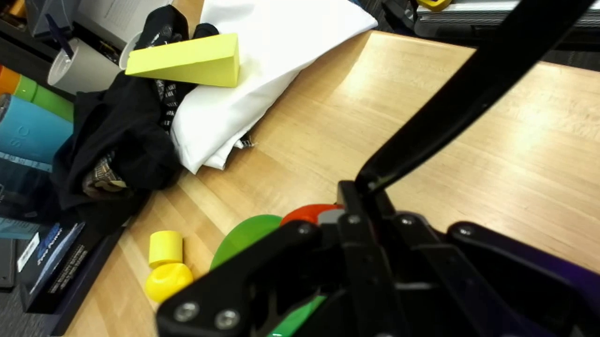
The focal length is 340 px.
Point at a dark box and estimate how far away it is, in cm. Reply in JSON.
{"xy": [50, 261], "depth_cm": 49.8}
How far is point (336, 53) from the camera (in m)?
0.406
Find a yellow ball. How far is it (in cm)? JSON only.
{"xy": [169, 279], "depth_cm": 37.2}
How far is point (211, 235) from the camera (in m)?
0.412
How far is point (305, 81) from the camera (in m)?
0.418
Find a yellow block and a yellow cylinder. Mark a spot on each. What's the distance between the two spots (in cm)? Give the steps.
Yellow block: at (198, 61), depth ≈ 42.0 cm
Yellow cylinder: at (165, 254), depth ≈ 40.0 cm
Difference across the image ≈ 23.3 cm
Depth difference = 42.0 - 40.0 = 2.0 cm
Straight-line distance = sqrt(difference across the image^2 + depth difference^2) = sqrt(23.3^2 + 2.0^2) = 23.4 cm
